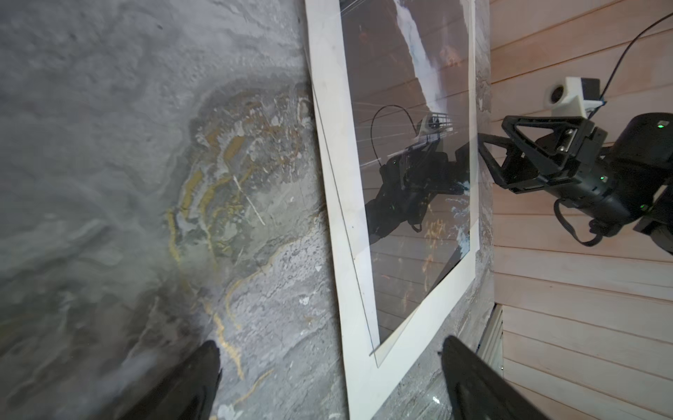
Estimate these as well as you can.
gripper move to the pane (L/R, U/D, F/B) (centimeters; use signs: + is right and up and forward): [7, 12, 18]
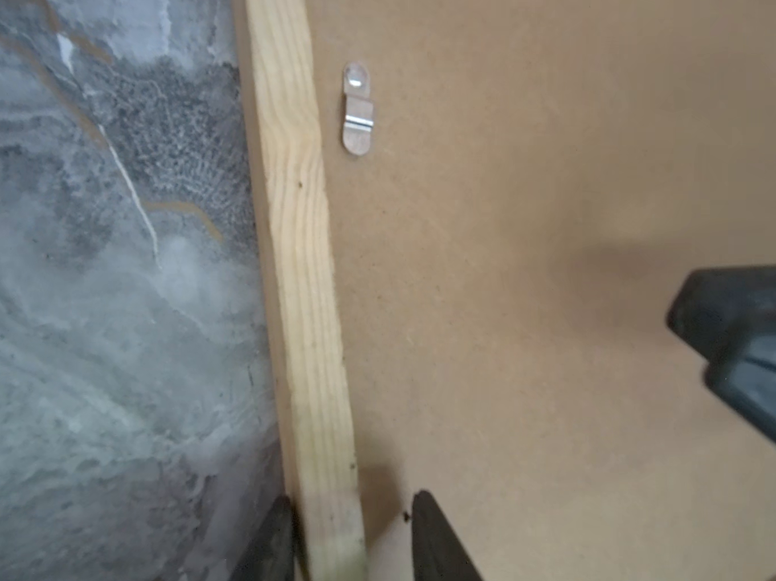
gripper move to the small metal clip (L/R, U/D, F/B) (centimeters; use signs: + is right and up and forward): [0, 9, 6]
